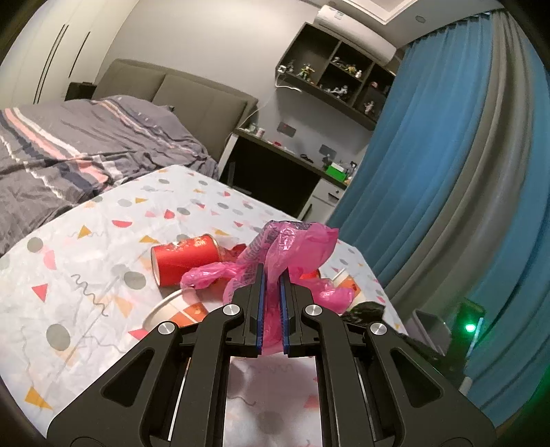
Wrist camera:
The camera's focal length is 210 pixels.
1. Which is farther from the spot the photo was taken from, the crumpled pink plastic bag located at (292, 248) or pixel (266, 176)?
I'd go with pixel (266, 176).
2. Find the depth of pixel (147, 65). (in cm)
I'd say 144.4 centimeters.
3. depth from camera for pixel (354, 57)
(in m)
Looks like 1.379 meters.
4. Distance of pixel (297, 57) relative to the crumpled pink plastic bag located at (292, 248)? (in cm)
About 203.1 centimeters.
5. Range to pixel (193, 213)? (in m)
0.446 meters.
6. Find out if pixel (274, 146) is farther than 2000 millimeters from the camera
Nope.
